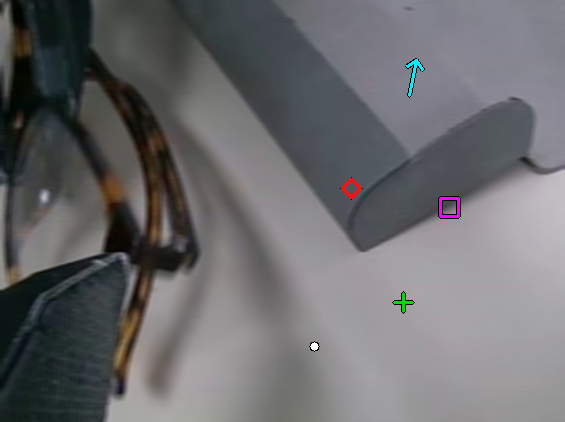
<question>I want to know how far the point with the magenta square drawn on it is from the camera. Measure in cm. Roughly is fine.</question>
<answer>20</answer>
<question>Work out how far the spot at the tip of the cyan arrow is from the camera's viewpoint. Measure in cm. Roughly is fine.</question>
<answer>23</answer>
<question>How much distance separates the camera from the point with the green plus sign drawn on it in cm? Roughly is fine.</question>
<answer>17</answer>
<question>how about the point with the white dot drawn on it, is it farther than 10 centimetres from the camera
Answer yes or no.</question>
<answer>yes</answer>
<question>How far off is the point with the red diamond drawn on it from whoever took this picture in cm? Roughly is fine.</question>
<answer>17</answer>
